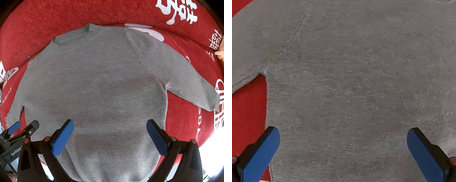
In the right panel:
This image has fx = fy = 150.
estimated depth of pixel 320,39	17.0 cm.
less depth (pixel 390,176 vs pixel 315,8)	Pixel 390,176.
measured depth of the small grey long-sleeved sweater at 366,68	16.7 cm.
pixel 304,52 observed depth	16.7 cm.
